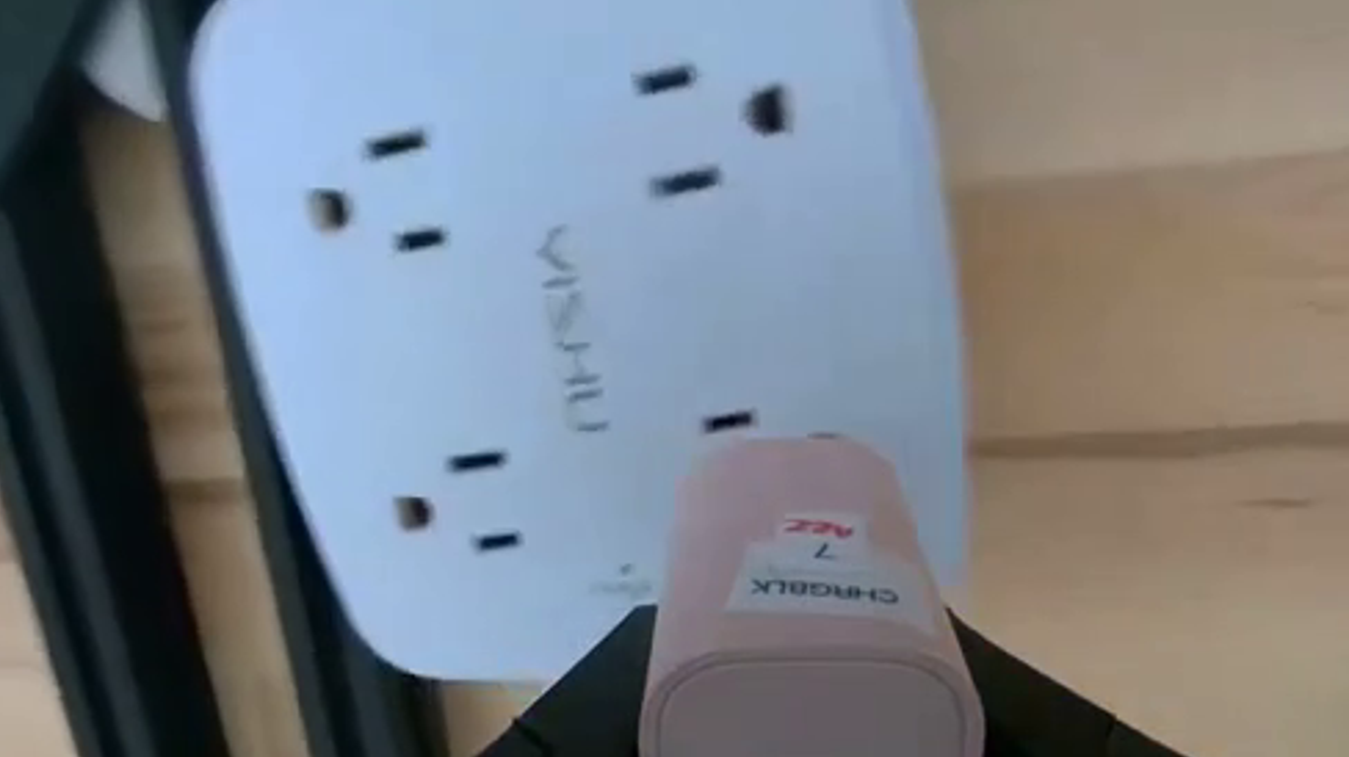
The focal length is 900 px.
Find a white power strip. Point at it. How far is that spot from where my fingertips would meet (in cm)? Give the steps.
Where the fingertips would meet: pixel (786, 652), depth ~ 11.0 cm
White power strip: pixel (581, 222), depth ~ 12.0 cm
Forward = object depth - fingertip depth = 12.0 - 11.0 = 1.0 cm
Right of the fingertips ~ -2.6 cm
Down from the fingertips ~ -5.6 cm
Straight-line distance = sqrt(forward**2 + right**2 + down**2) = sqrt(1.0**2 + (-2.6)**2 + (-5.6)**2) = 6.3 cm
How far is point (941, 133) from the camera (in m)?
0.148
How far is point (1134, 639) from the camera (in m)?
0.166
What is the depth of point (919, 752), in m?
0.070
